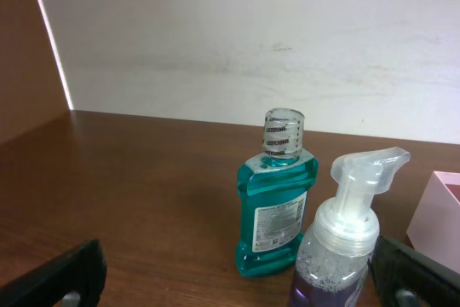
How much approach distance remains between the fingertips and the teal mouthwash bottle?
Around 12.5 cm.
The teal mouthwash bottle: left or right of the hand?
Right.
